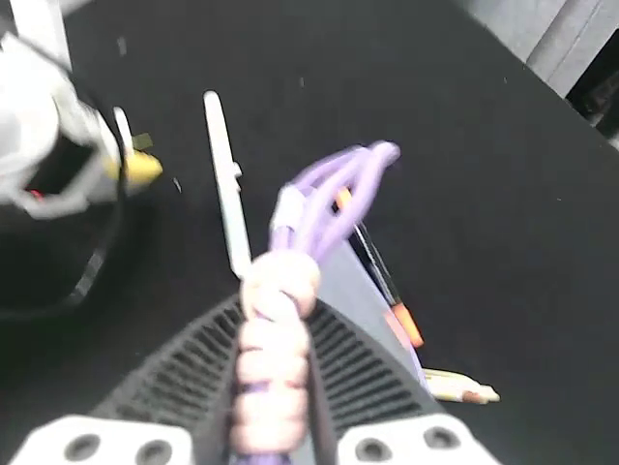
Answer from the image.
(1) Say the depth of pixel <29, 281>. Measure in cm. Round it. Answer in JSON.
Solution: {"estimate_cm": 25}
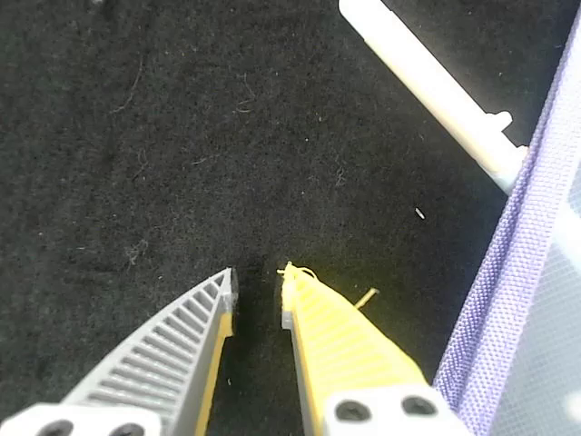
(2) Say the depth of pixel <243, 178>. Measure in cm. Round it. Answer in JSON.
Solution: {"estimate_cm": 13}
